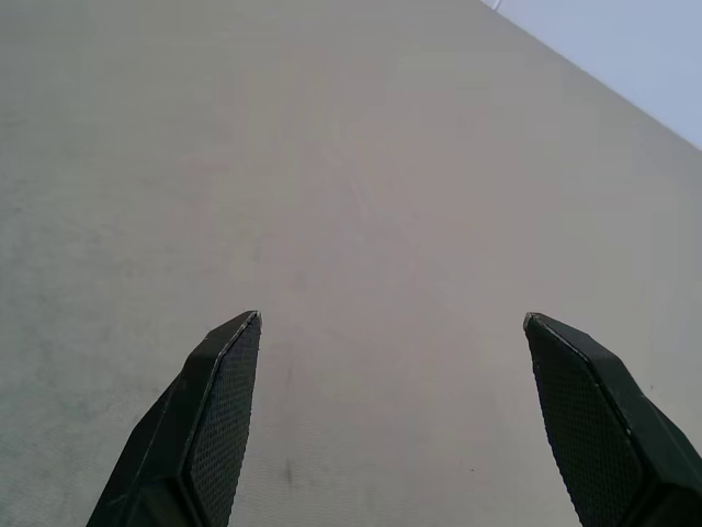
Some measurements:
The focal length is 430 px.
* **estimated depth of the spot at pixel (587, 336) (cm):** 9
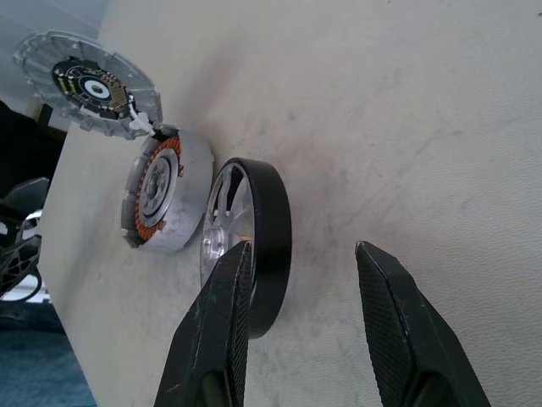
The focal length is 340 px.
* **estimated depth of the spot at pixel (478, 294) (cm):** 10
